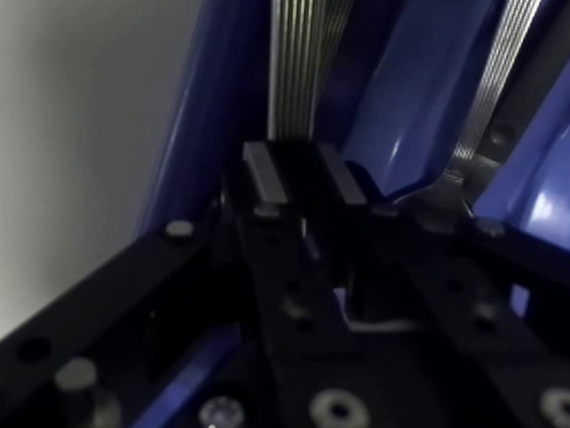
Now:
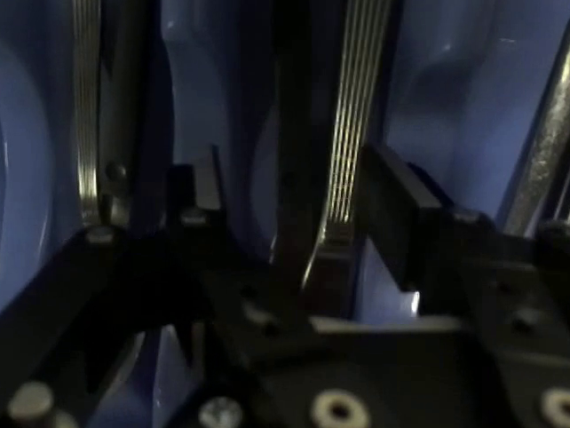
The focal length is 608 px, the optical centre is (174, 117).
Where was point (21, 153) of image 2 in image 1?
[393, 99]
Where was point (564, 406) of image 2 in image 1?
on the gripper
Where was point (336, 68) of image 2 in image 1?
out of view
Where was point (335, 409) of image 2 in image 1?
on the gripper
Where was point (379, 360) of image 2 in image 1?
on the gripper
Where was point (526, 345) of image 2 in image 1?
on the gripper
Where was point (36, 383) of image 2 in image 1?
on the gripper
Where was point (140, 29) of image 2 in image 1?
out of view
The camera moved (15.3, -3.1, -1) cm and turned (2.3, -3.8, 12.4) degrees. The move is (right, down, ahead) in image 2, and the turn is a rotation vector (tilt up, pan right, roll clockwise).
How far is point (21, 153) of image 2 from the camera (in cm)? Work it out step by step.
Same point in image 1: (393, 99)
Lens distortion: small
Corrected for the turn = (393, 99) rotated by (-2.3, 3.8, -12.4) degrees = (432, 71)
Disparity in x = 432 - 21 = 411 px
Pixels from centre = 432 - 174 = 258 px
Depth = (focal length * move right - pixels from centre * move ahead) / disparity = (608 * 15.3 - 258 * (-1)) / 411 = (9302.4 - (-258)) / 411 = 9560.4 / 411 = 23.3 cm
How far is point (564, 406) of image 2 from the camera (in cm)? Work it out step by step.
Same point in image 1: it moves with the camera, so can't triangulate
Estimated depth ~ 7.2 cm
